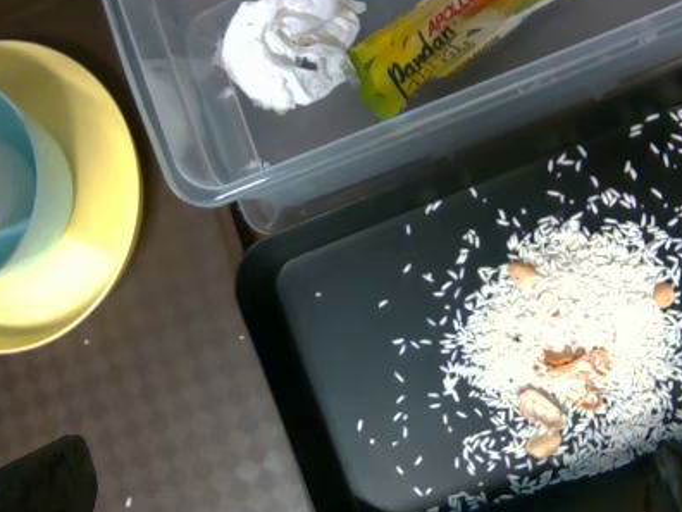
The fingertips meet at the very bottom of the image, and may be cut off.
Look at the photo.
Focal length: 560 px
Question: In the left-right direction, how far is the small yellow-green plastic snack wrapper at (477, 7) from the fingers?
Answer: 2.3 in right

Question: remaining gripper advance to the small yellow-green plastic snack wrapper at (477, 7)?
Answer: about 9.9 in

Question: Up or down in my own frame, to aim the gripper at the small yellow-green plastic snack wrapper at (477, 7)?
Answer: up

